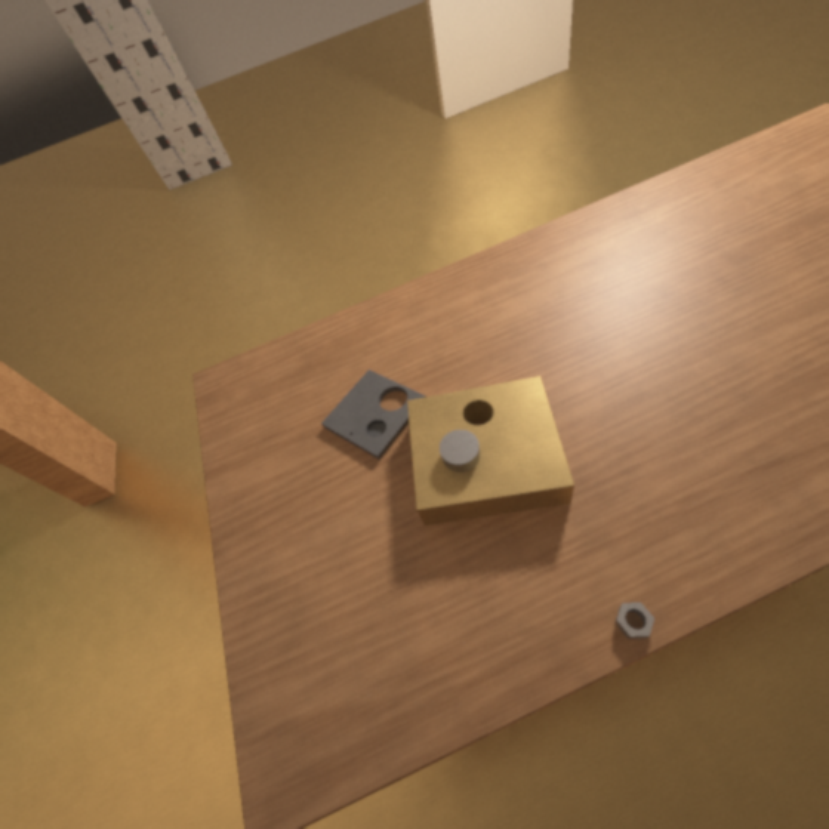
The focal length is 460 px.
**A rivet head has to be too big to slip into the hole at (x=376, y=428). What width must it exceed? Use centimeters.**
3.2

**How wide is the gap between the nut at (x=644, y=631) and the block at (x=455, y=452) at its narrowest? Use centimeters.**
12.7

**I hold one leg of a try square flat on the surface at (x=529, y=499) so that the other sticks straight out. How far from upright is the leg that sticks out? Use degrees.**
89

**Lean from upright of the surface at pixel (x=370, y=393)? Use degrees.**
89

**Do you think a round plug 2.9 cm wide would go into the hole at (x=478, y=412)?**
yes

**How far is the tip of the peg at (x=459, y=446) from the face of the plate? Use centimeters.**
2.1

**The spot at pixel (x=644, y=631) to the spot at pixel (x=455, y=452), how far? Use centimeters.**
27.3

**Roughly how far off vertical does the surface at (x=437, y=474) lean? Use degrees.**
90

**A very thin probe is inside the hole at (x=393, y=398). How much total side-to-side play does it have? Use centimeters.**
4.7

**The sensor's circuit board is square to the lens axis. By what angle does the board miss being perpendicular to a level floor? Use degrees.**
54

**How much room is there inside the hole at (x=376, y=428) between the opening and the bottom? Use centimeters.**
1.0

